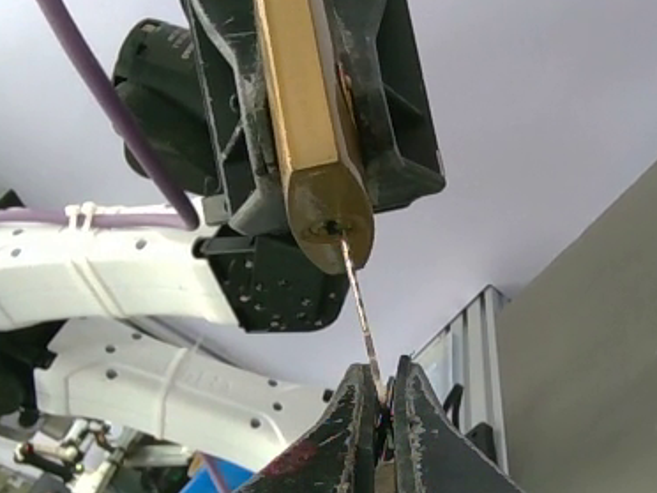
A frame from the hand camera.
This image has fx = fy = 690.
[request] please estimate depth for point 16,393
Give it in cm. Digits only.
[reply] 46.2
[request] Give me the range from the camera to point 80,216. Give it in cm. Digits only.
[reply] 41.5
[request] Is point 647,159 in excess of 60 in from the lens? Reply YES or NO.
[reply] NO
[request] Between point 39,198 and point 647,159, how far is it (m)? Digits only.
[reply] 0.636
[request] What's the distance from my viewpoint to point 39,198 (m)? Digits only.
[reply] 0.783
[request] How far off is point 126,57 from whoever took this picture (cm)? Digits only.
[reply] 31.5
